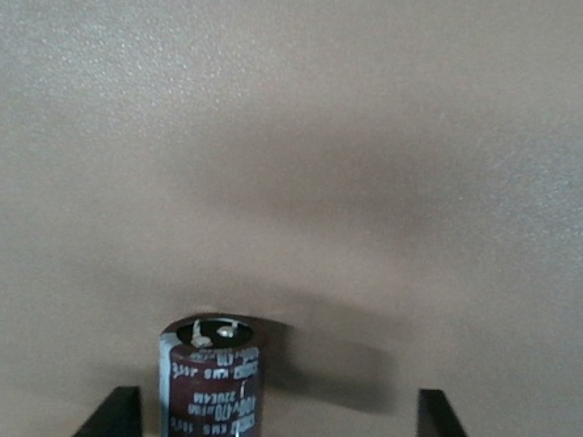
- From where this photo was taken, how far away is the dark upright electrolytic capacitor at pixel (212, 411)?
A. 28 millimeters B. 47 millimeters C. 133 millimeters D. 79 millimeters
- C. 133 millimeters
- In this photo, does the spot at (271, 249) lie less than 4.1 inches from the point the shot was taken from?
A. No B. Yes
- A. No
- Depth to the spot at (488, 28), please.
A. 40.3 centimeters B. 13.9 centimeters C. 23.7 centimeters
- B. 13.9 centimeters
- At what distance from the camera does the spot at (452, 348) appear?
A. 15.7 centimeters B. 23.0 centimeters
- A. 15.7 centimeters
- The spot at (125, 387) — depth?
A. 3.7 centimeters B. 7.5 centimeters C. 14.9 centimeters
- C. 14.9 centimeters
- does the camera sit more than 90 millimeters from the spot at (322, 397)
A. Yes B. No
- A. Yes
